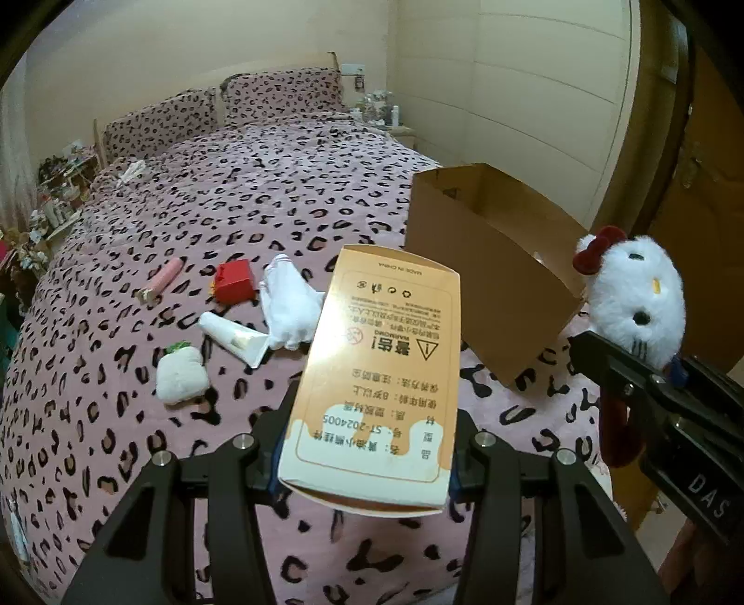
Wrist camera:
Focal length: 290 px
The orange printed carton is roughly 43 mm across.
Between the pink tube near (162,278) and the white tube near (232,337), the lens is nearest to the white tube.
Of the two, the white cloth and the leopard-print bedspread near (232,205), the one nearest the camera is the white cloth.
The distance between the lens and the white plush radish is 280 mm.
